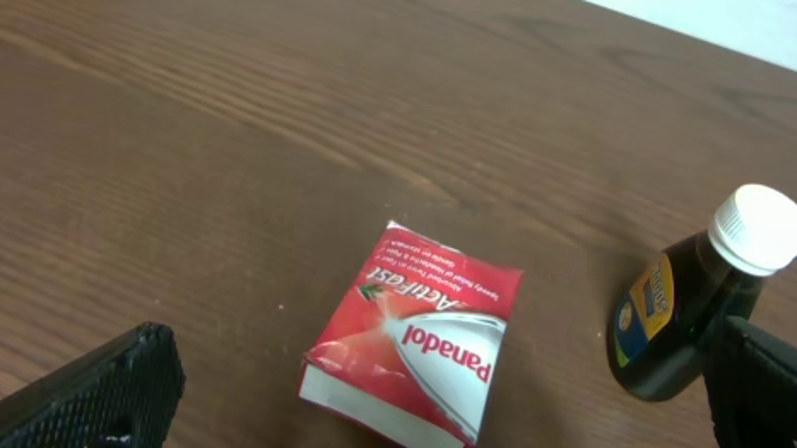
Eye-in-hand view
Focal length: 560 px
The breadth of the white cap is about 30 mm.
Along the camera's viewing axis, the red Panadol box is 216 mm out.
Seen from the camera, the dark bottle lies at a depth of 223 mm.
